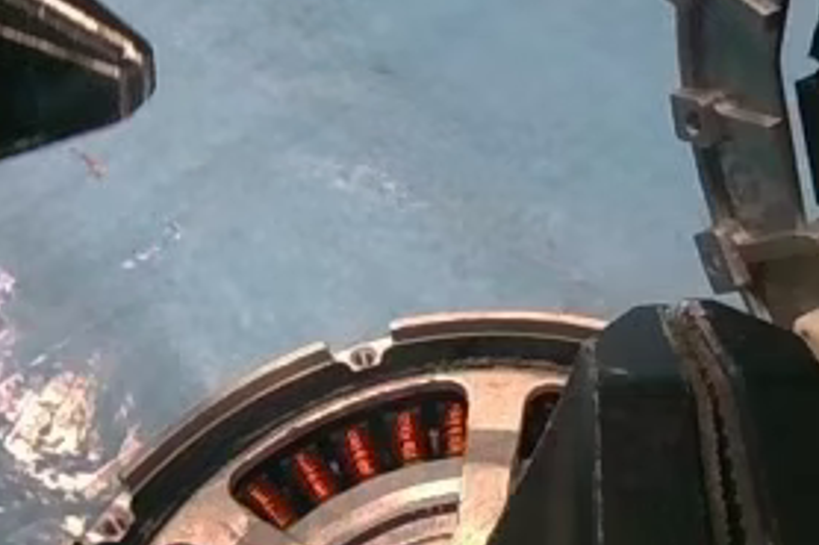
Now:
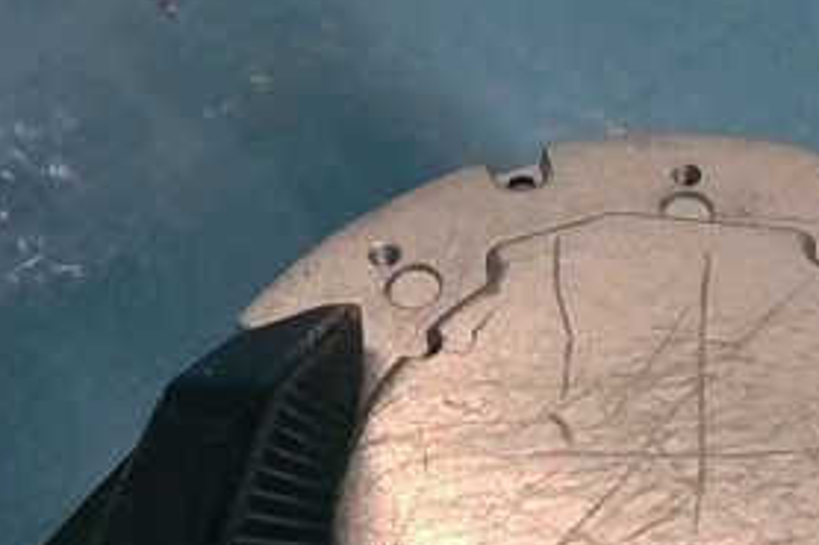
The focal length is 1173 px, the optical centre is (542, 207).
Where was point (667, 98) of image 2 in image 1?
[532, 219]
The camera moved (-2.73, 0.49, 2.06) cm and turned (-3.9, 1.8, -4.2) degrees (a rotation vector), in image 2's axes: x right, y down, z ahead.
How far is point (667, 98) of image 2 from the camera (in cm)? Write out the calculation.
In image 1: (532, 219)
Lens distortion: small
Without the rotation = (532, 219) rotated by (3.9, -1.8, 4.2) degrees = (497, 137)
Shift in x = 497 − 667 = -170 px
Pixels from centre = 497 − 542 = -45 px
Depth = (focal length × move right − pixels from centre × move ahead) ÷ shift = (1173 × (-2.73) − (-45) × 2.06) ÷ (-170) = (-3202.29 − (-92.7)) ÷ (-170) = -3109.59 ÷ (-170) = 18.3 cm
